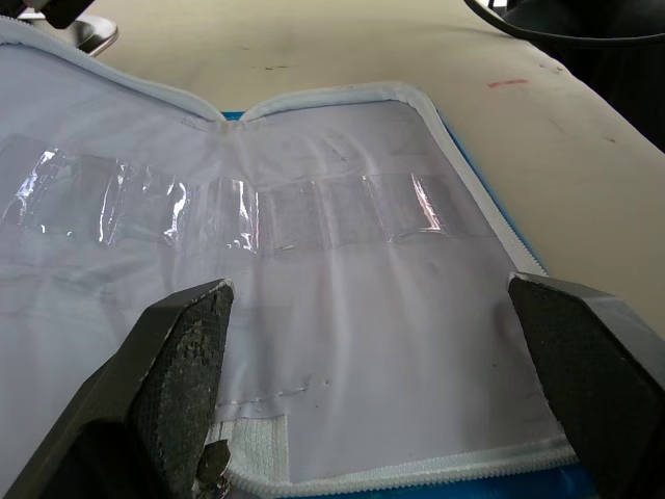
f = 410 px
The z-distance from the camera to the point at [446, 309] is 0.101 m.
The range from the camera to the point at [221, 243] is 0.115 m.
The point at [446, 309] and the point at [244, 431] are 0.054 m apart.
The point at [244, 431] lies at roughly 0.082 m from the camera.
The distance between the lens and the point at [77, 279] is 0.098 m.
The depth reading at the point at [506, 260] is 0.109 m.
